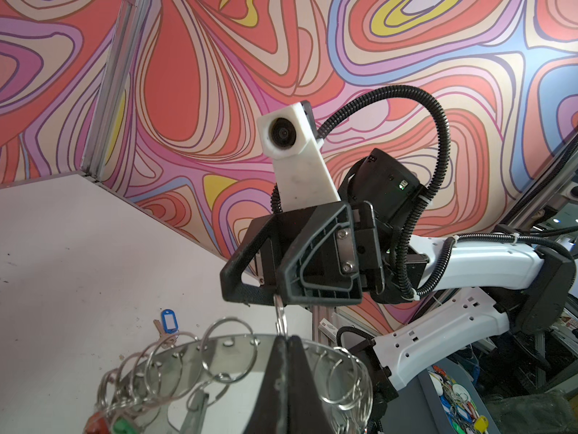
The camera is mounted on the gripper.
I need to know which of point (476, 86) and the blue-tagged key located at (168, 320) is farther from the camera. Point (476, 86)
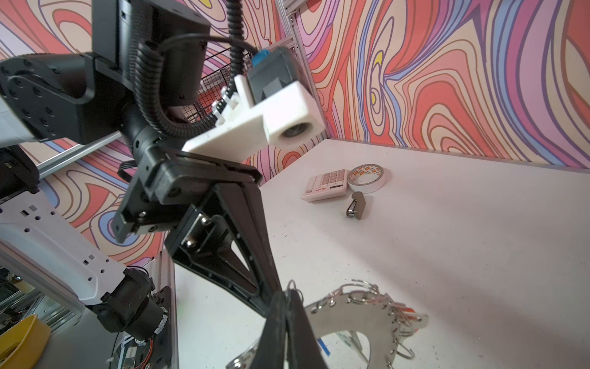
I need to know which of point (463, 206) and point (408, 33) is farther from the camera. Point (408, 33)
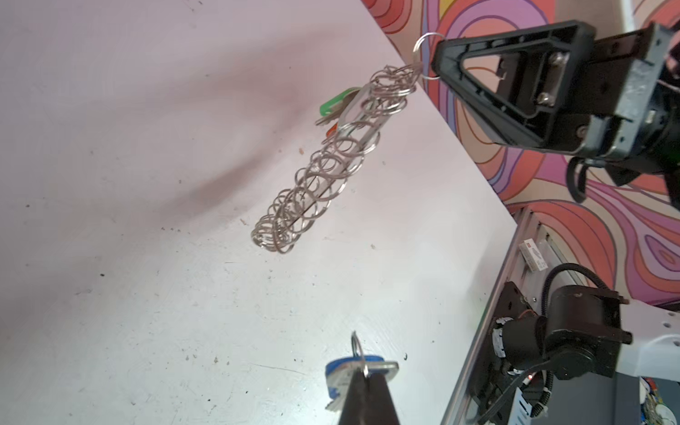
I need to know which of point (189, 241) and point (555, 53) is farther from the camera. Point (189, 241)
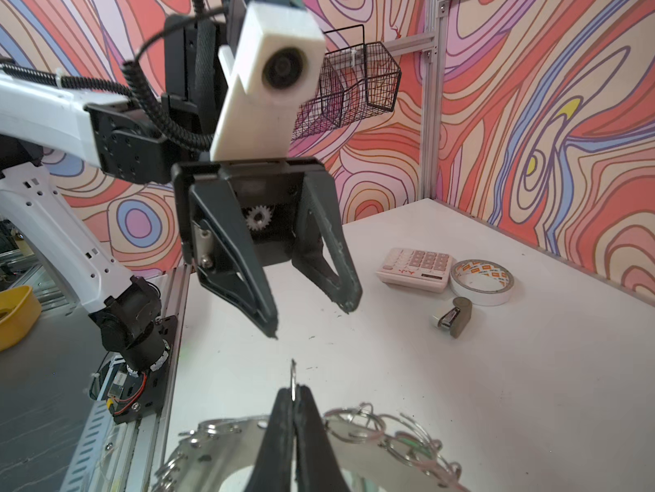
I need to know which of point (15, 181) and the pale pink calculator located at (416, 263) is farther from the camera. The pale pink calculator located at (416, 263)
